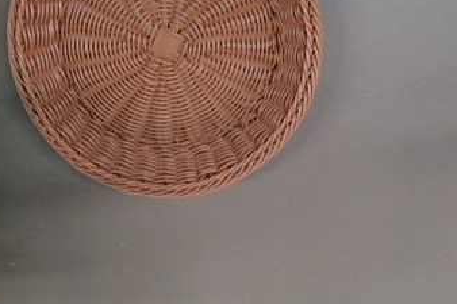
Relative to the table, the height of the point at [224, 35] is 16 millimetres.
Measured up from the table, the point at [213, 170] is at 47 millimetres.
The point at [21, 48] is 52 millimetres above the table.
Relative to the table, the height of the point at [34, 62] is 38 millimetres.
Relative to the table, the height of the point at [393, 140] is 0 millimetres.
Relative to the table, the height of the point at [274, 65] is 15 millimetres.
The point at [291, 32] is 36 millimetres above the table.
